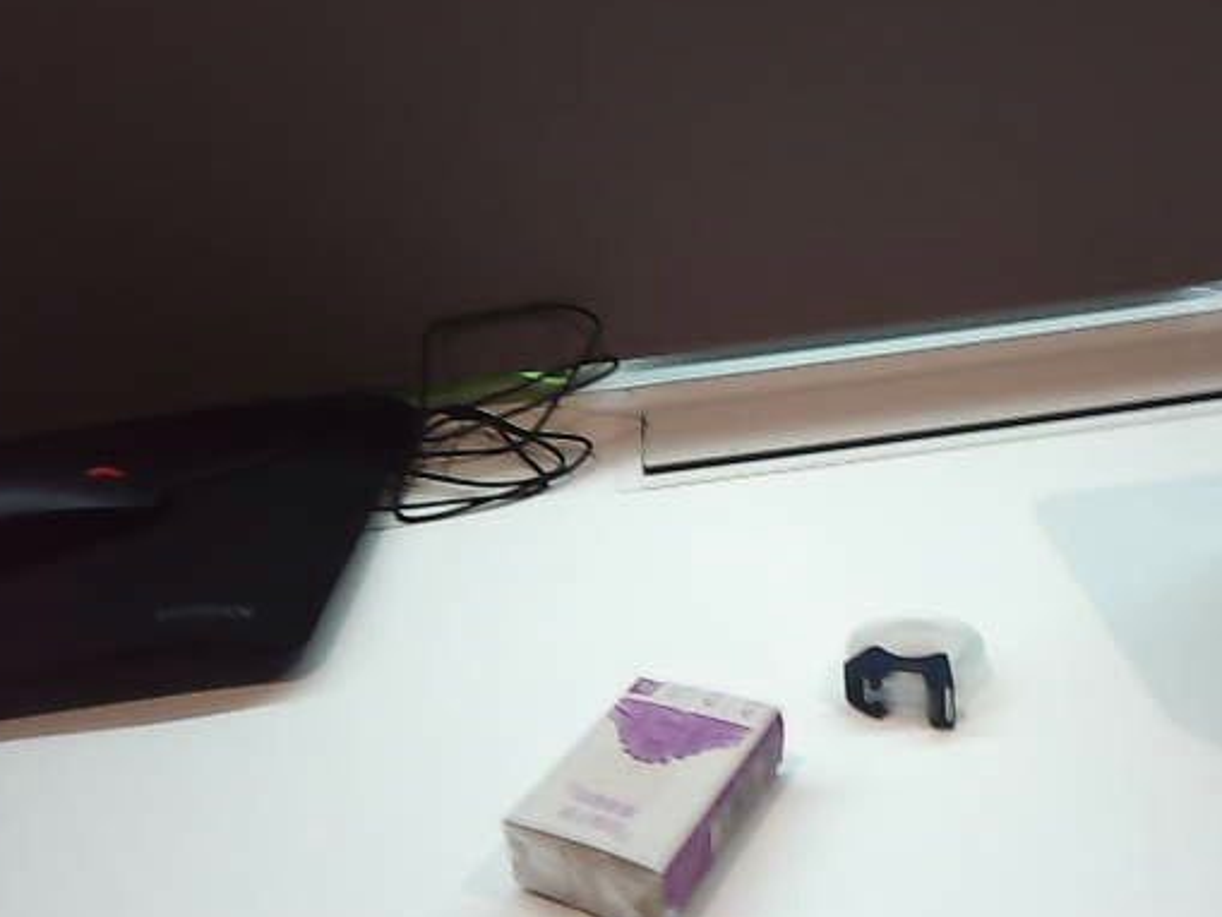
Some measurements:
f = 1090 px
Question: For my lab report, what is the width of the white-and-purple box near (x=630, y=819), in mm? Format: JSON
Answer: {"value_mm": 55}

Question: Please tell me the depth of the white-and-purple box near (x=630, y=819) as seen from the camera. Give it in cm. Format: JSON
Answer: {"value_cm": 30.0}

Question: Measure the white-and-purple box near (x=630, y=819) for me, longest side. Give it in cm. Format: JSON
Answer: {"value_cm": 7.7}

